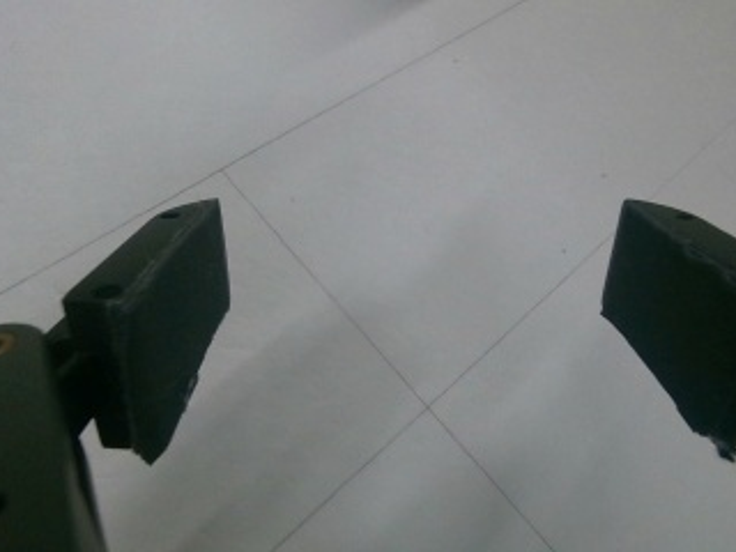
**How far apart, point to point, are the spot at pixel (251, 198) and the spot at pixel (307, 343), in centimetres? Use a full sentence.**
The Euclidean distance from the spot at pixel (251, 198) to the spot at pixel (307, 343) measures 4.7 centimetres.

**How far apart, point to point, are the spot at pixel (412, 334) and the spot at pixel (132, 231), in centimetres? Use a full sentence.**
The Euclidean distance from the spot at pixel (412, 334) to the spot at pixel (132, 231) measures 8.2 centimetres.

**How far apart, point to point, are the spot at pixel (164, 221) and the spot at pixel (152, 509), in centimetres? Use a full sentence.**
The Euclidean distance from the spot at pixel (164, 221) to the spot at pixel (152, 509) measures 6.6 centimetres.

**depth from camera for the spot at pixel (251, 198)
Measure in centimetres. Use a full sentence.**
Relative to the camera, the spot at pixel (251, 198) sits at a depth of 14.7 centimetres.

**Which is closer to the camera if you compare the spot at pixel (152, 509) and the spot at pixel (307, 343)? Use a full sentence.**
Weighing the spot at pixel (152, 509) against the spot at pixel (307, 343) for camera distance, the nearer is the spot at pixel (152, 509).

